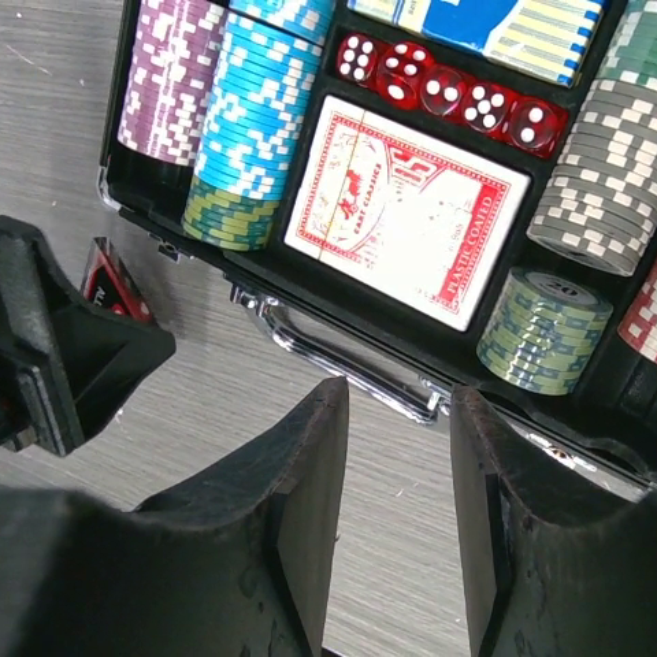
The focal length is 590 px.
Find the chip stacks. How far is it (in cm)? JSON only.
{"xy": [236, 111], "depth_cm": 23.1}
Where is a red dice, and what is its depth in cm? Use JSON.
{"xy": [445, 93], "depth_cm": 21.8}
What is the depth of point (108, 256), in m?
0.325
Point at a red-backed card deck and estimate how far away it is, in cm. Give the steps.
Position in the image: (404, 205)
Edge pixels: (367, 286), (429, 136)
Size in pixels = √((429 - 367)² + (286 - 136)²) = 162 px
True size ≈ 6.5 cm
Distance from the camera = focal length × true size / size in pixels = 590 × 6.5 / 162 = 23.7 cm
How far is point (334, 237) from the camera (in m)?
0.251
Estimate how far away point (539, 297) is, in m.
0.203
